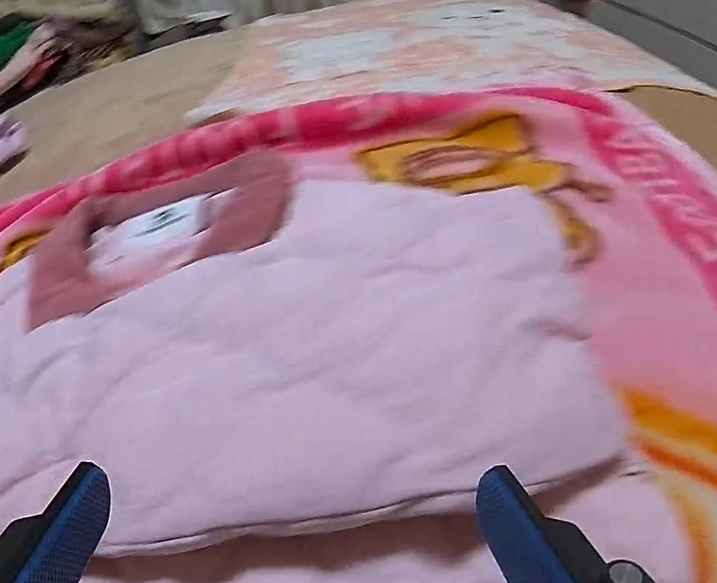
What's the camera depth reading for pixel (234,562)?
=> 16.7 cm
Does pixel (525,267) or pixel (560,181) sit farther from the camera?
=> Pixel (560,181)
Depth of pixel (118,77) from the viewer?
=> 116.7 cm
For pixel (505,450) and pixel (89,99), which is farther from the camera?
=> Pixel (89,99)
Pixel (525,267) from pixel (89,99), distance?
=> 121.1 cm
Find the depth of pixel (565,493).
=> 16.5 cm
